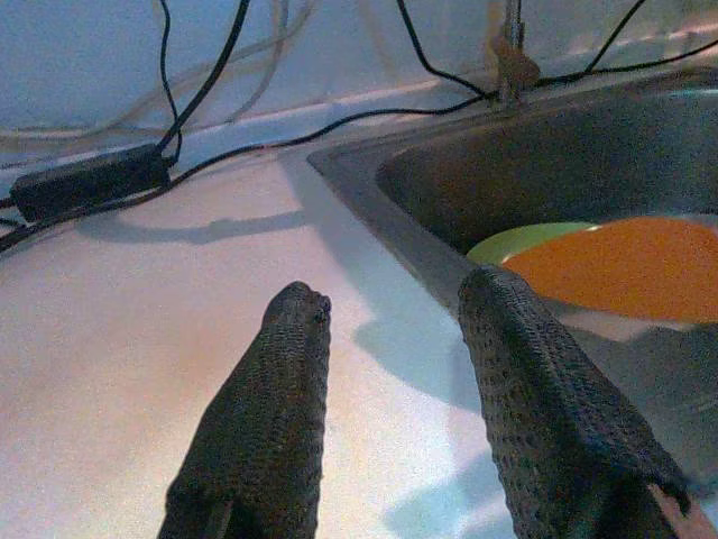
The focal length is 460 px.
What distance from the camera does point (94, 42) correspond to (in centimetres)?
40.7

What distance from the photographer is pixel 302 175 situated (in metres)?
0.42

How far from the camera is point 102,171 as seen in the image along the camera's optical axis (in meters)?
0.41

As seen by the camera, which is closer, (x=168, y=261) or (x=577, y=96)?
(x=168, y=261)

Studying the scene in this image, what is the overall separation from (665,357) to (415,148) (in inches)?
13.26

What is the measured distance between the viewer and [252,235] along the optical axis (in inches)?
12.73

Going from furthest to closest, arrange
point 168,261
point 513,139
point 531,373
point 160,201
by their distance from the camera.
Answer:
point 513,139
point 160,201
point 168,261
point 531,373

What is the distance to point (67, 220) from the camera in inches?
15.36

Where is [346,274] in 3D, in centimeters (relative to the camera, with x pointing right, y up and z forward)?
(-0.9, -0.1, 26.0)

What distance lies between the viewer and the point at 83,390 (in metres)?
0.20

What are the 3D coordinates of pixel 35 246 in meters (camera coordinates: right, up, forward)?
(-0.256, 0.022, 0.354)

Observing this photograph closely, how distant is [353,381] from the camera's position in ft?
0.61

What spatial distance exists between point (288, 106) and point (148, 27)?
0.497ft

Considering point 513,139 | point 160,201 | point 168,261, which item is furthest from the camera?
point 513,139

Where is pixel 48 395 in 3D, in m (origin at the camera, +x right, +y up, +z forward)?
(-0.140, -0.054, 0.202)

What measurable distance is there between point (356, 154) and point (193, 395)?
1.033 feet

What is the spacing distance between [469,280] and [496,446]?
3.6cm

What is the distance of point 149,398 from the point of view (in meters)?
0.19

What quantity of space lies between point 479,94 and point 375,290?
0.41 metres

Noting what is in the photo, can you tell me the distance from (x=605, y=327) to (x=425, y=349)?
7.5cm

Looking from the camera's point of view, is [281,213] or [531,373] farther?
[281,213]

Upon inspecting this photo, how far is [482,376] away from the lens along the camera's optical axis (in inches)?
3.37

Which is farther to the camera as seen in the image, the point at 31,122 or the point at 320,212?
the point at 31,122
